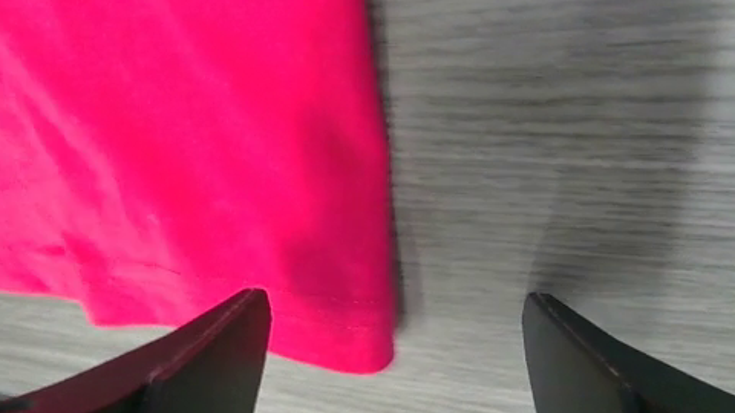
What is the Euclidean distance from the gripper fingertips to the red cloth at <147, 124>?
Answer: 8.1 cm.
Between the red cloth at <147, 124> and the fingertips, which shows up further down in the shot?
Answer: The fingertips.
